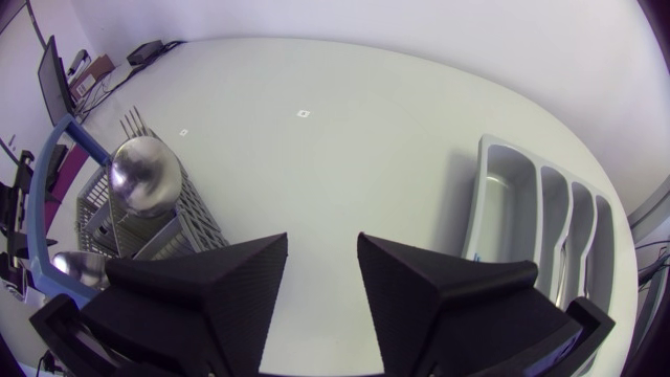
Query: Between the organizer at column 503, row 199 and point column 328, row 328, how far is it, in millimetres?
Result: About 263 mm
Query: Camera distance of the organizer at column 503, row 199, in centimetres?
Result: About 24.8 cm
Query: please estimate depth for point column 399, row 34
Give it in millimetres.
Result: About 437 mm
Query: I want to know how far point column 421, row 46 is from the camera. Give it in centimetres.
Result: About 43.7 cm
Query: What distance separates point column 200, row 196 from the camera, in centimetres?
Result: About 30.5 cm
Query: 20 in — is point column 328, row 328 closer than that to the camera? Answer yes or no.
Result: Yes
